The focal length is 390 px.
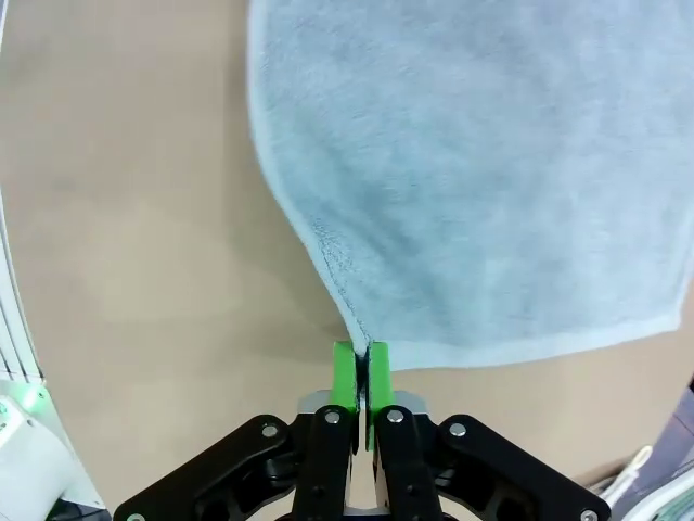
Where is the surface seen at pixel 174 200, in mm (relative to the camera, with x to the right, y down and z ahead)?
(-84, -33, 172)

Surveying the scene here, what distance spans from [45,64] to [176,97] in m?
0.08

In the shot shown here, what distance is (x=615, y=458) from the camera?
323 millimetres

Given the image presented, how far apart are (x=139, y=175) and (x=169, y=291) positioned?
62 millimetres

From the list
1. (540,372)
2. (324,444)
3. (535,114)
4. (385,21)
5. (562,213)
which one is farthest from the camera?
(540,372)

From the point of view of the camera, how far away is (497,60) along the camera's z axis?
16.5 centimetres

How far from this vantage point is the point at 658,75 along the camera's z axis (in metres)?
0.17

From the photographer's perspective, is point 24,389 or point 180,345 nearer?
point 180,345

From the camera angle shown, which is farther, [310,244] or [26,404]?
[26,404]

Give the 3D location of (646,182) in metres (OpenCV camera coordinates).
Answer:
(0.195, -0.057, 0.201)

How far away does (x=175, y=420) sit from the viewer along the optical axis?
0.22 metres

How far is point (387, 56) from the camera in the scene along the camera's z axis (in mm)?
160

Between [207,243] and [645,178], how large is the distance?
0.875ft

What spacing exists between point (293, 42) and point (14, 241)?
0.19m

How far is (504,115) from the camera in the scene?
176mm

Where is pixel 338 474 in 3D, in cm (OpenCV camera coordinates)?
(-0.3, 4.8, 8.4)

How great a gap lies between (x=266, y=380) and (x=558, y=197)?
0.20 metres

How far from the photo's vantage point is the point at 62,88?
0.462ft

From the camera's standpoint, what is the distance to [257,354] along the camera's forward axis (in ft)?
0.69

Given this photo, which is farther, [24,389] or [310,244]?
[24,389]

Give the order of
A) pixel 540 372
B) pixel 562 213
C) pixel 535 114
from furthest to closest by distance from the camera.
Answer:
pixel 540 372 > pixel 562 213 > pixel 535 114

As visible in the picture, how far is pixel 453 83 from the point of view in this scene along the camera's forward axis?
167 mm

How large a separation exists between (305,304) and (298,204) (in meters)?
0.05
